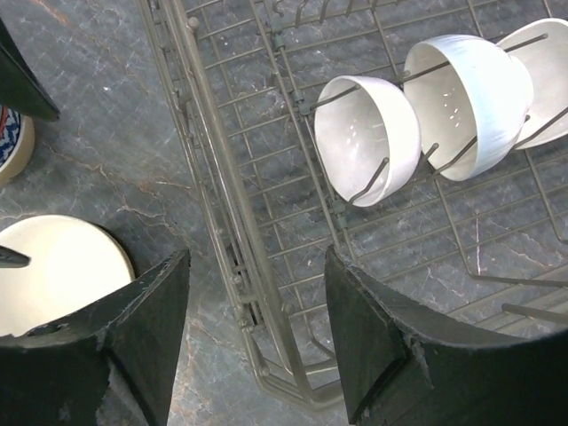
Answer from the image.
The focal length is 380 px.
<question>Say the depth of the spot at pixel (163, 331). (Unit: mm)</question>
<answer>About 110 mm.</answer>
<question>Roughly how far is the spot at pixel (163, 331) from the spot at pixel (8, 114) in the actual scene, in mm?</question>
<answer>About 260 mm.</answer>
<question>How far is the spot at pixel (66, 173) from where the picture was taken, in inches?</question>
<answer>About 14.0 in.</answer>
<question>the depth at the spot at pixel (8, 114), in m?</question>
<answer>About 0.273 m.</answer>
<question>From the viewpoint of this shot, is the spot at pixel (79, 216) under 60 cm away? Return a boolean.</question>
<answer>True</answer>
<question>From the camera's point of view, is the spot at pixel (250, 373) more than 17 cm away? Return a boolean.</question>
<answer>True</answer>
